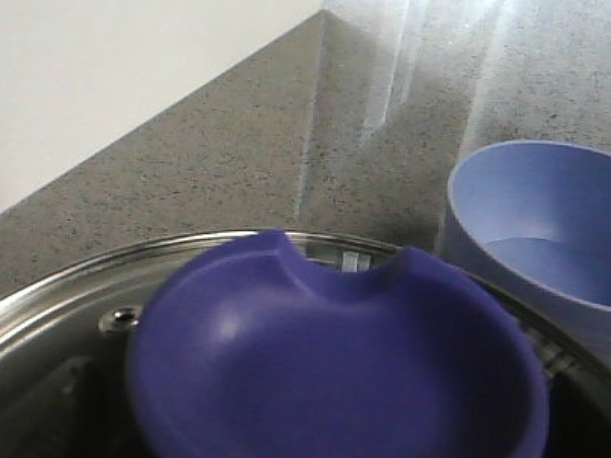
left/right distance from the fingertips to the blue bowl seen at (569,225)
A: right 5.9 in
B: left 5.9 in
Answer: A
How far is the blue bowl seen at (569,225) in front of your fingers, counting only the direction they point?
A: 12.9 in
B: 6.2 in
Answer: A
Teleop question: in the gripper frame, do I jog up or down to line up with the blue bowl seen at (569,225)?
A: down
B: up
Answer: A
